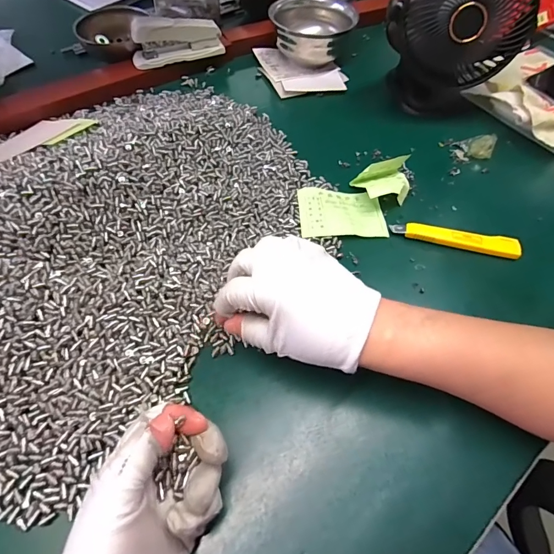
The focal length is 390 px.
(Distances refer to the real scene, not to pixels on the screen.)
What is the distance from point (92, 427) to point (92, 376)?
0.037 m

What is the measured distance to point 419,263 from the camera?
1.255 feet

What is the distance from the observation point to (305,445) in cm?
29.9

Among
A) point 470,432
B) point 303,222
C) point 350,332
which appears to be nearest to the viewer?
point 350,332

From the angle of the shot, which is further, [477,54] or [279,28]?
[279,28]

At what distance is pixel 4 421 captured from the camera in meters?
0.300

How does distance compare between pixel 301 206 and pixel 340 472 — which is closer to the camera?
pixel 340 472

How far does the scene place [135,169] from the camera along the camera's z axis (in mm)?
400

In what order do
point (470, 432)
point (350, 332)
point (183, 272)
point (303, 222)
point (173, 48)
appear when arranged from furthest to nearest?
point (173, 48)
point (303, 222)
point (183, 272)
point (470, 432)
point (350, 332)

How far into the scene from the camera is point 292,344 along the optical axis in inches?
11.01

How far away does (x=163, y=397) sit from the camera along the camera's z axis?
1.024 feet

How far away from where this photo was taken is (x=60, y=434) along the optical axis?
0.298 metres

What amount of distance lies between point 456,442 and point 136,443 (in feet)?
0.738

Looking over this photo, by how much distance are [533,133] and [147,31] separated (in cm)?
50.3

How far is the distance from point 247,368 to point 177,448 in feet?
0.303

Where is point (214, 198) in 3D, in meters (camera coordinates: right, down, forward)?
(-0.066, -0.084, 0.409)

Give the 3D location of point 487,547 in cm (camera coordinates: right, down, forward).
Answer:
(22.0, 27.9, 41.7)

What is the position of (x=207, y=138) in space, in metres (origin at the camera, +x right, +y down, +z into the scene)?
(-0.081, -0.165, 0.451)

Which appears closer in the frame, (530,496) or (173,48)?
(530,496)

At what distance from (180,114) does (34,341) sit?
0.955ft

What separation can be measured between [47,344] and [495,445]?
1.153ft

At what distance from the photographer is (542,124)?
446 mm

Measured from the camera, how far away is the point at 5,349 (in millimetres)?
315
